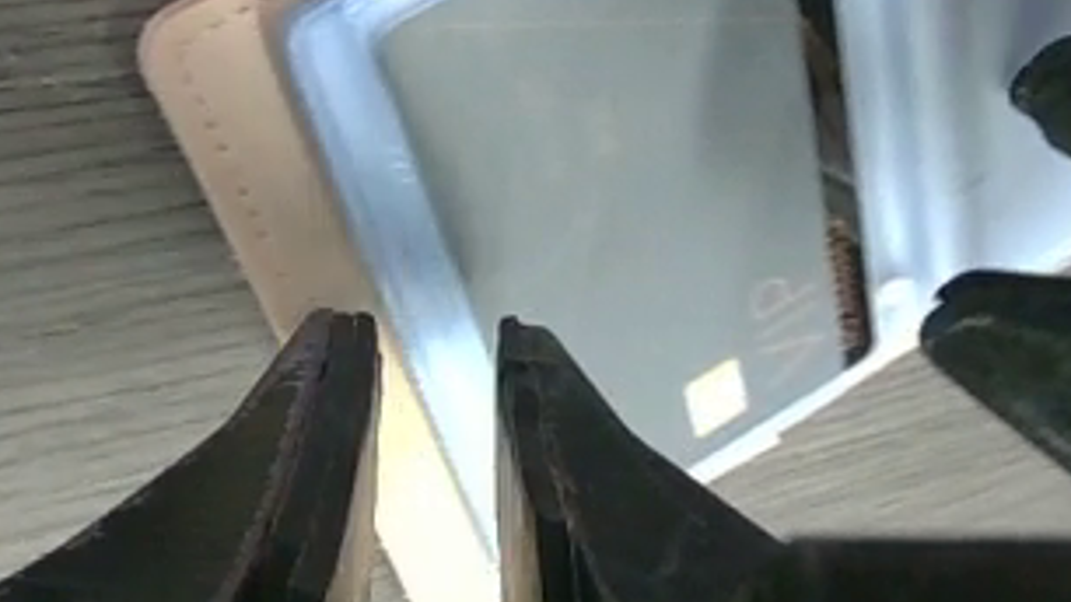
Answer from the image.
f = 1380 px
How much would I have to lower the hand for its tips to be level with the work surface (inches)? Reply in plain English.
The drop is 0.6 inches.
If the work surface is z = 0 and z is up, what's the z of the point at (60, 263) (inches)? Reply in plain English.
Its height is 0.0 inches.
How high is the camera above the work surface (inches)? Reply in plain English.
The camera is at 4.9 inches.
